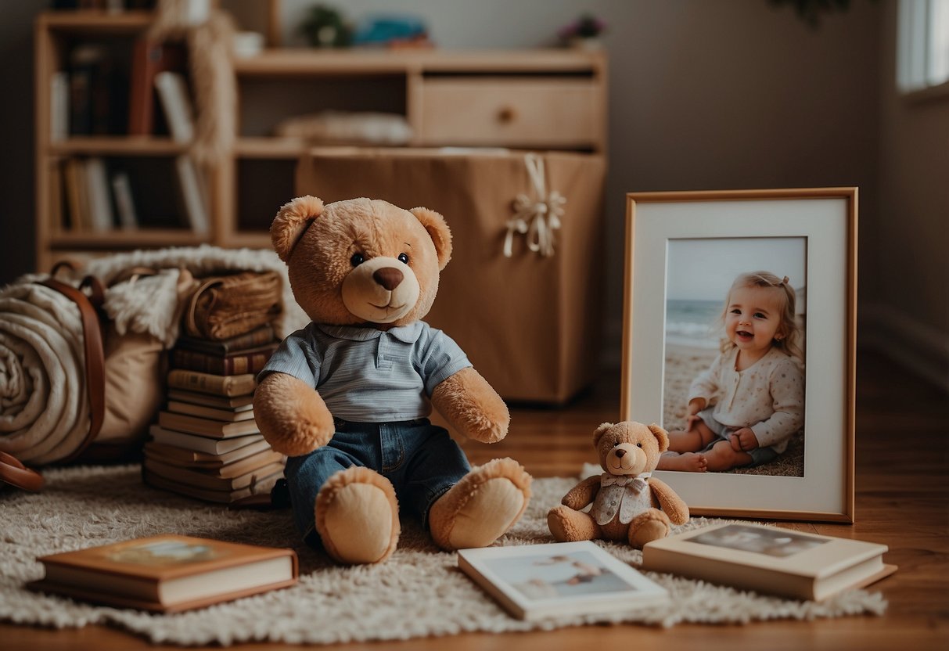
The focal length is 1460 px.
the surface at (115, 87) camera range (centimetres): 288.8
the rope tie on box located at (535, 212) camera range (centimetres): 216.7
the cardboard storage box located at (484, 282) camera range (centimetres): 219.1
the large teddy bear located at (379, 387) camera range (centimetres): 148.1
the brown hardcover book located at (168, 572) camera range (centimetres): 125.7
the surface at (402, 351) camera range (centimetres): 149.7
